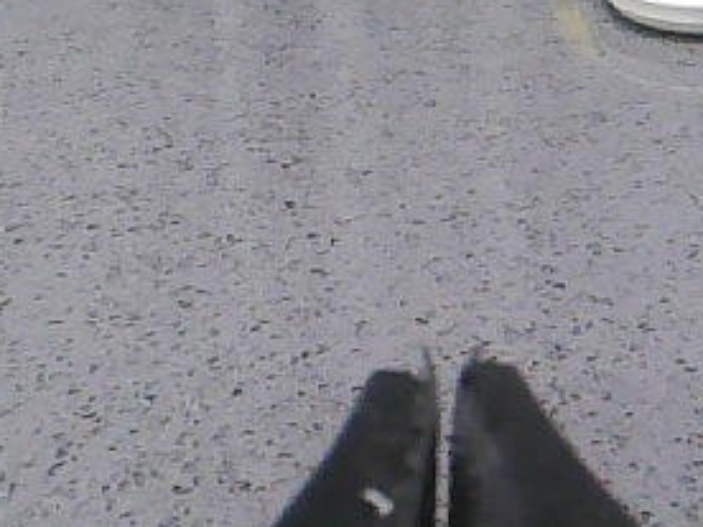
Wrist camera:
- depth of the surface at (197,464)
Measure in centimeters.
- Approximately 23.3 cm
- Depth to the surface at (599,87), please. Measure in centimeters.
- Approximately 37.1 cm
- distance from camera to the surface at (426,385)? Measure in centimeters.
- Approximately 11.9 cm
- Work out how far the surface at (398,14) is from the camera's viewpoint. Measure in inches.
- Approximately 17.2 in
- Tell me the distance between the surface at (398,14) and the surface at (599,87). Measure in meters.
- Approximately 0.095 m
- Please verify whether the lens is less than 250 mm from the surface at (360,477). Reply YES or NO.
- YES
